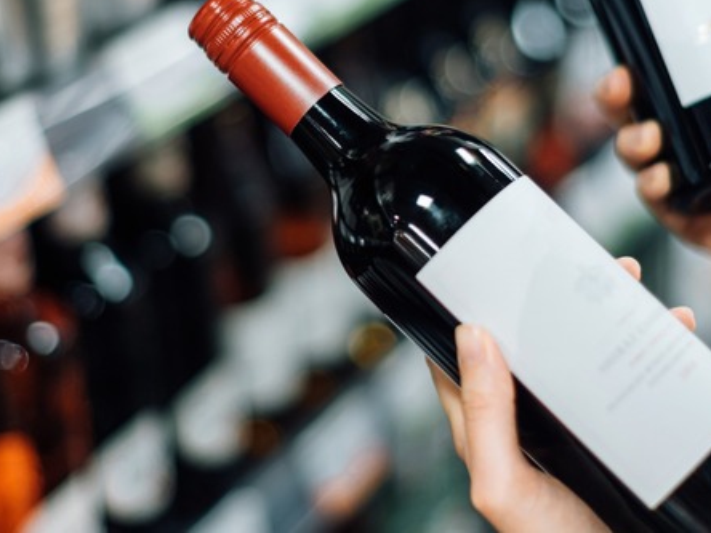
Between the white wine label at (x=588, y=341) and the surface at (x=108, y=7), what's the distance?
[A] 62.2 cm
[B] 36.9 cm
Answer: B
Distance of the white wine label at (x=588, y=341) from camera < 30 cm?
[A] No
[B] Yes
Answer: A
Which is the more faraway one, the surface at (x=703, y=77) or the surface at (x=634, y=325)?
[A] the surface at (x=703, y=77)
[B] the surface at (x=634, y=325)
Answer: A
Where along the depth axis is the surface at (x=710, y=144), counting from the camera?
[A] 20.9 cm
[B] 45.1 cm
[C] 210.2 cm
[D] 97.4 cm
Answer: D
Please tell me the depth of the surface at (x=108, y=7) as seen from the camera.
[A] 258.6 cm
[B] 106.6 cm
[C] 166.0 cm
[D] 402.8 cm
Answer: B
